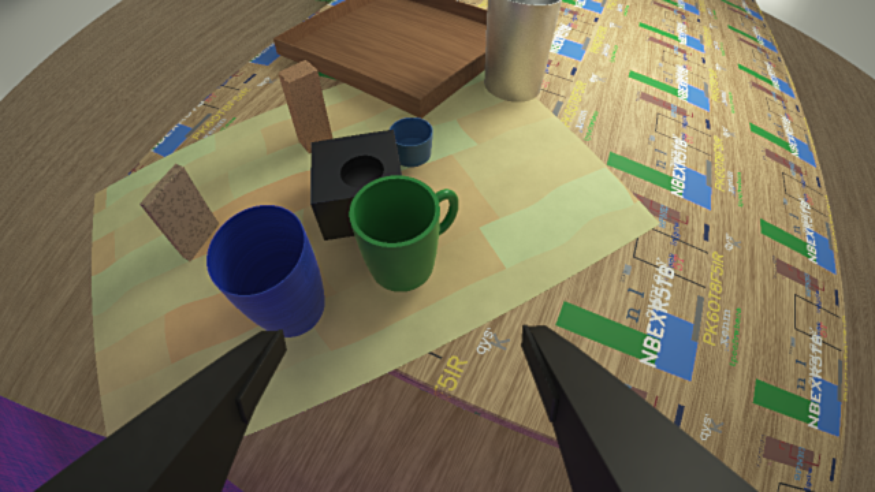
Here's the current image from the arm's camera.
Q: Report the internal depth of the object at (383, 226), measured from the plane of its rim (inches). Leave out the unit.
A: 3.3
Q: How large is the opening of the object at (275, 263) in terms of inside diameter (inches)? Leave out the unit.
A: 3.3
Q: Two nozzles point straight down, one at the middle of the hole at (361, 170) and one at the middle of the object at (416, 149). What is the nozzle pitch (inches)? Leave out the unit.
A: 3.9
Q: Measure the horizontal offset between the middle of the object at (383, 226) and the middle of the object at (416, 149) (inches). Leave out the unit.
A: 6.2
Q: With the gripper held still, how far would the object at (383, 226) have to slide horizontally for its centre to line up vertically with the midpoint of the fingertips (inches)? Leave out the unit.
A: 7.0
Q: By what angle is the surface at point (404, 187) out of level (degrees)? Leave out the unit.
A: 89
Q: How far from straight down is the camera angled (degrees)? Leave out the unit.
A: 33
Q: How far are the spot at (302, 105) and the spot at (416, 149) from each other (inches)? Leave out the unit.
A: 5.7
